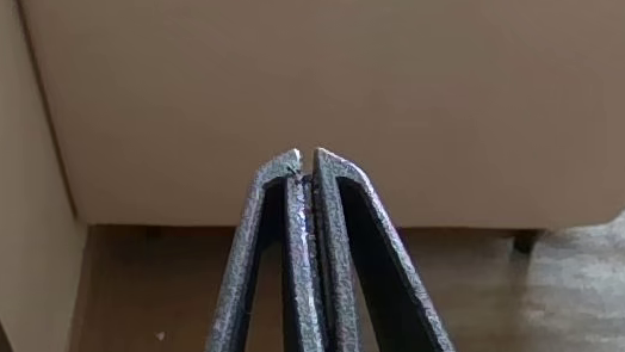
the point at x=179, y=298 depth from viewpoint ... 1274 mm
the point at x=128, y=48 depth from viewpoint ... 935 mm
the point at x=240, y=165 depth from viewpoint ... 1096 mm
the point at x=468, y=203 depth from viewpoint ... 1189 mm
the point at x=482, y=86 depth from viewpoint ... 1015 mm
